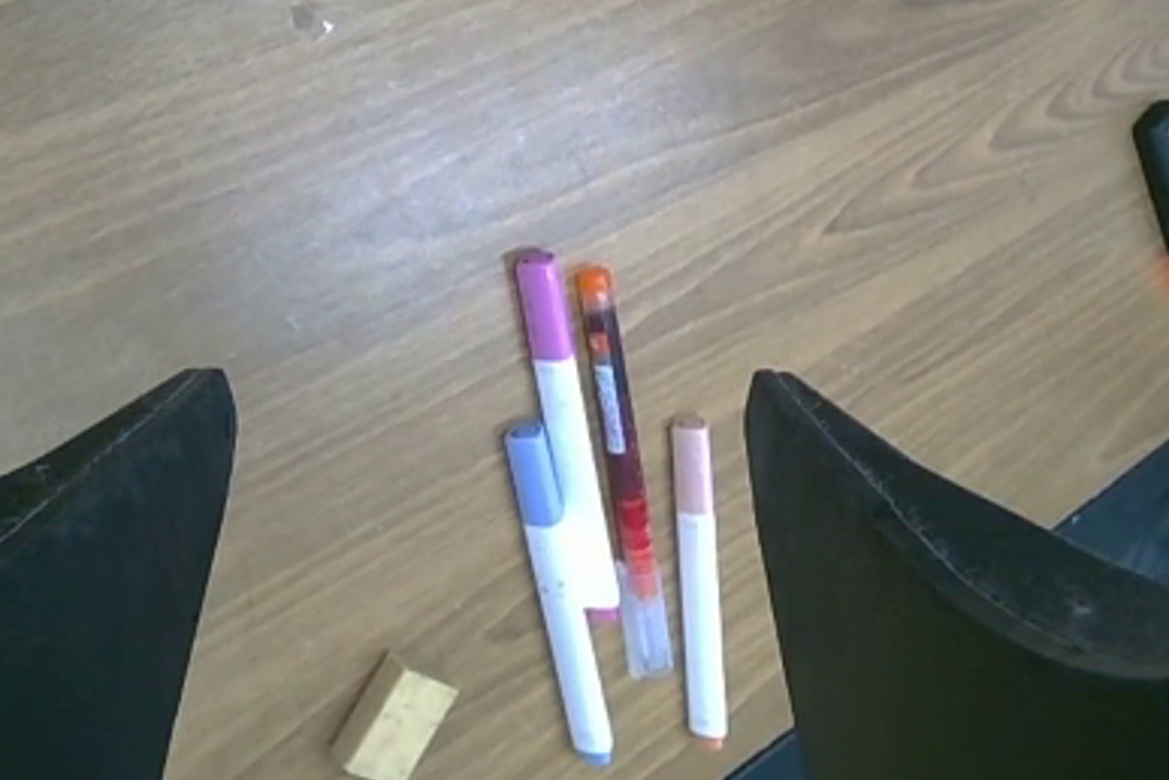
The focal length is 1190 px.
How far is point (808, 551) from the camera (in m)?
0.120
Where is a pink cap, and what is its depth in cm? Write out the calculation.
Position in the image: (539, 279)
Opposite edges: (533, 253), (553, 360)
Span in pixels = √((553 − 533)² + (360 − 253)²) = 109 px
True span ≈ 3.2 cm
Distance from the camera = focal length × true span / span in pixels = 1190 × 3.2 / 109 = 34.9 cm
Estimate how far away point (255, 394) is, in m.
0.307
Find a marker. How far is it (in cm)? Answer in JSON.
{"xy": [539, 491], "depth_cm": 35.1}
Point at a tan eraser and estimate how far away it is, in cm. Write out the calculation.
Position in the image: (385, 739)
Opposite edges: (362, 776), (421, 674)
Span in pixels = √((421 − 362)² + (776 − 674)²) = 118 px
True span ≈ 3.2 cm
Distance from the camera = focal length × true span / span in pixels = 1190 × 3.2 / 118 = 32.3 cm
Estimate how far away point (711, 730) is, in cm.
40.9
